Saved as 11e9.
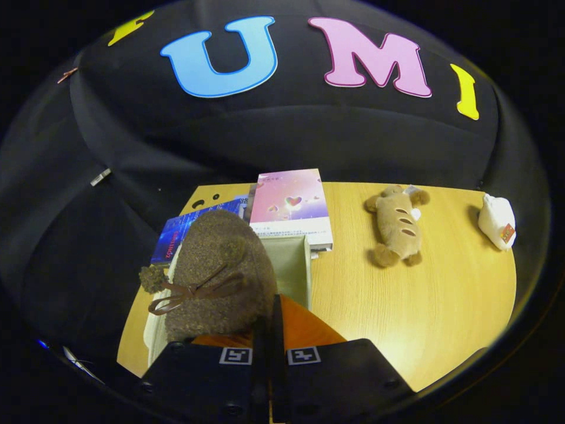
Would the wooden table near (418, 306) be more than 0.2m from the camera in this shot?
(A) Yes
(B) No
A
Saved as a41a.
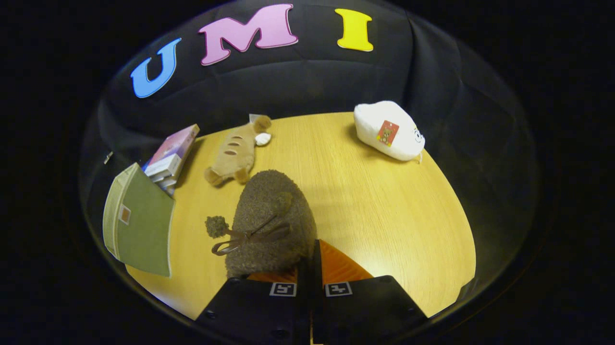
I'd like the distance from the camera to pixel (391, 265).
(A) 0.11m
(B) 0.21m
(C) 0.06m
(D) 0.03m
B
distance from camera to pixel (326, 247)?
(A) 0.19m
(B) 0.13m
B
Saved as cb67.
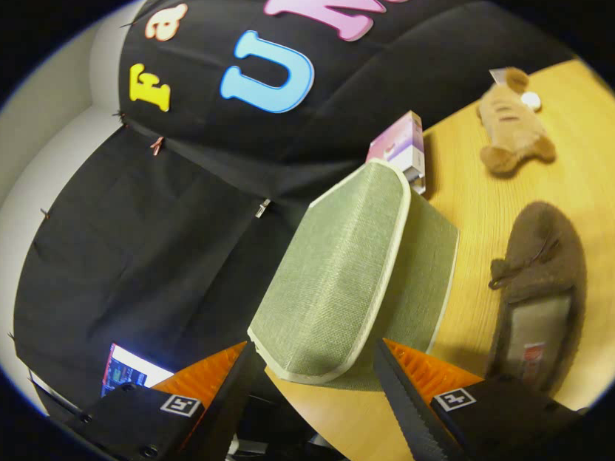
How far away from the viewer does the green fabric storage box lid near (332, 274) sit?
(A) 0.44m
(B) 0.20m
B
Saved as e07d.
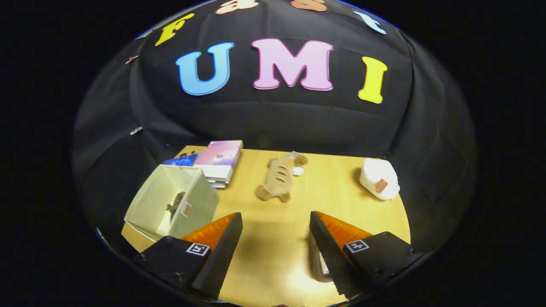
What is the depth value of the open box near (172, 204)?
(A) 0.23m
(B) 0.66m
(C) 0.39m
C
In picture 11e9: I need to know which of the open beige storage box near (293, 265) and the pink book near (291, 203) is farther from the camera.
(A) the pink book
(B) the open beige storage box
A
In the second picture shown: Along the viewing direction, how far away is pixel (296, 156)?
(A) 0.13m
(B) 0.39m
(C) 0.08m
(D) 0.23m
B
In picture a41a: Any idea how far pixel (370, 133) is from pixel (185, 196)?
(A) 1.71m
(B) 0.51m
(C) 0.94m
B
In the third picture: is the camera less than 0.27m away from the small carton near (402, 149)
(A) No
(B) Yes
A
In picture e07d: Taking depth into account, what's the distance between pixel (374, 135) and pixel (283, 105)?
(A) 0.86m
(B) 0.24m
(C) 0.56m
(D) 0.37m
C
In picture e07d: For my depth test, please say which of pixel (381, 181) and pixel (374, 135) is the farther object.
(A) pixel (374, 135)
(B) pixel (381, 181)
A
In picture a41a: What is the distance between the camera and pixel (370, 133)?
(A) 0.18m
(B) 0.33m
B
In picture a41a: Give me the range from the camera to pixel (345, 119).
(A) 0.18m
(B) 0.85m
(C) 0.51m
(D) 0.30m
C
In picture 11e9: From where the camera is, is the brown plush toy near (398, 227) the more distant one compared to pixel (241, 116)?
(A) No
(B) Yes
A
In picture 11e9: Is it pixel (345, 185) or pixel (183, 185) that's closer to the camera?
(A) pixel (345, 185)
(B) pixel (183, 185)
A
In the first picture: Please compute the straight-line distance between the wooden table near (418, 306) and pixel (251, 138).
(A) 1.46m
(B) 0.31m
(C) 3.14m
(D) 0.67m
D
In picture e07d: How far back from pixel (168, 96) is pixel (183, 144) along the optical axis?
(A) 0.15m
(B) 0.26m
B
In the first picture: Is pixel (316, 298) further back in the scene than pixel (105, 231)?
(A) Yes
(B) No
B
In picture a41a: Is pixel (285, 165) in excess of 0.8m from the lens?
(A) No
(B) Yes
A
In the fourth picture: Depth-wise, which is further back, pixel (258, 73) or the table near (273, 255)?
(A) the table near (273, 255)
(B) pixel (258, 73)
B
